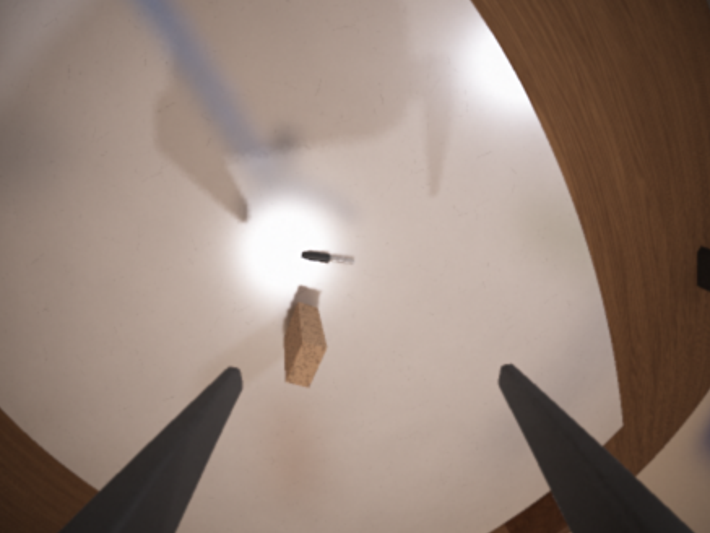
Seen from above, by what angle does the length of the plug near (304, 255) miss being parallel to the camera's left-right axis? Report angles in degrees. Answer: 11
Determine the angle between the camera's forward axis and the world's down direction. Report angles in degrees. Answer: 22
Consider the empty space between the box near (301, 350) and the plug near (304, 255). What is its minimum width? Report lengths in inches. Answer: 1.3
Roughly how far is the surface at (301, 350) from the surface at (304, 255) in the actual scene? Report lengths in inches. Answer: 2.6
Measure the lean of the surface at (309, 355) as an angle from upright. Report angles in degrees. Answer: 89
